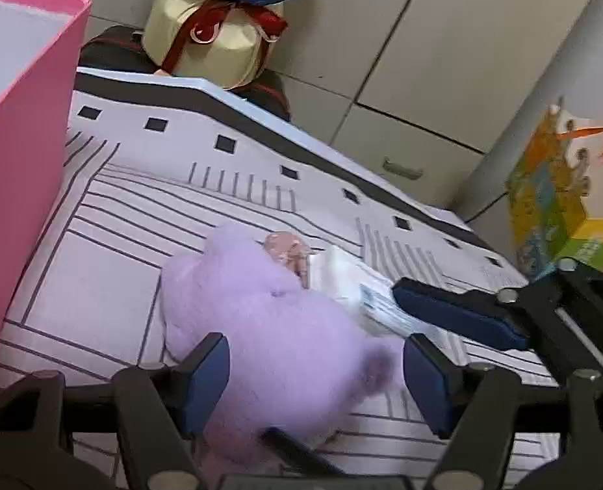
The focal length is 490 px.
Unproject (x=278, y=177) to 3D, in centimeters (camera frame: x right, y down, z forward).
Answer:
(-1.7, -5.0, 35.2)

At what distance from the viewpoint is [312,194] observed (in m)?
0.357

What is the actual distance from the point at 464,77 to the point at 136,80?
0.733 m

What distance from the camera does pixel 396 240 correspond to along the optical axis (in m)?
0.378

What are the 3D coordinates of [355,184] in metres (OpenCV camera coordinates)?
(0.047, -0.052, 0.417)

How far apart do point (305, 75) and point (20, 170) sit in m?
0.792

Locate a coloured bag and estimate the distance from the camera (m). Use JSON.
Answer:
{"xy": [559, 212], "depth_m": 0.623}

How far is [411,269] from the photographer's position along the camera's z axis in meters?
0.346

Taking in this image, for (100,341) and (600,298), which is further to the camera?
(100,341)

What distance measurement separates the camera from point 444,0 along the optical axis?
2.590ft

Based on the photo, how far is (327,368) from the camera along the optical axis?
17.3 centimetres

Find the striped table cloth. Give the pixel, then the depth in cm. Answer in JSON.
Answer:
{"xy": [125, 245], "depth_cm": 24.6}

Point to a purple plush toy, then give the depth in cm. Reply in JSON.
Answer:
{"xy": [281, 342], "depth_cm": 17.7}

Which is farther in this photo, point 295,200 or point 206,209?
point 295,200

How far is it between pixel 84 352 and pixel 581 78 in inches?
38.34

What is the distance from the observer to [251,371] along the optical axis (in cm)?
17.3

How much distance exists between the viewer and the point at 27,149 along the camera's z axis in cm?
15.9

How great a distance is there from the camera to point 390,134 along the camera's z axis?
0.990 metres

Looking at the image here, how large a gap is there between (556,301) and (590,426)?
3.99 inches

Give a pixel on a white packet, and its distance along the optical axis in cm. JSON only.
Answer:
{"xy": [359, 286], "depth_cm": 24.3}

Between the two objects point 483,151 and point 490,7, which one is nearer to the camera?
point 490,7
